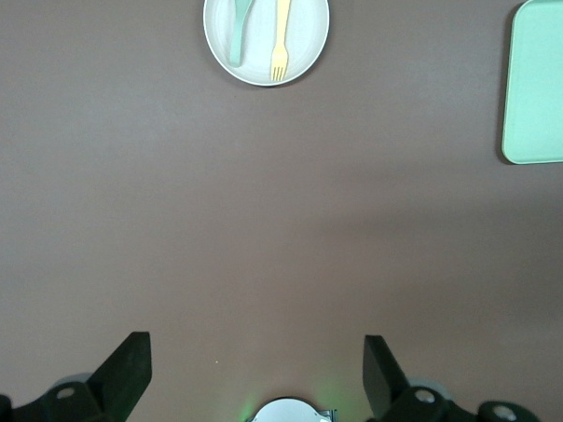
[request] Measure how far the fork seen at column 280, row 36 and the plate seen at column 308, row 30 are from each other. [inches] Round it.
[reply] 2 in
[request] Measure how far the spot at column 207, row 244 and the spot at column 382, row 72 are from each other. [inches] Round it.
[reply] 17 in
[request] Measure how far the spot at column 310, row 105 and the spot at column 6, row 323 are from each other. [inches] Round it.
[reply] 28 in
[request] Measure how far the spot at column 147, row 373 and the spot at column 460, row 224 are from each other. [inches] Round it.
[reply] 26 in
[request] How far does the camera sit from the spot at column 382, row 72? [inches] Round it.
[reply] 24 in
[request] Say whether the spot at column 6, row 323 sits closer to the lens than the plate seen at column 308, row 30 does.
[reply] no
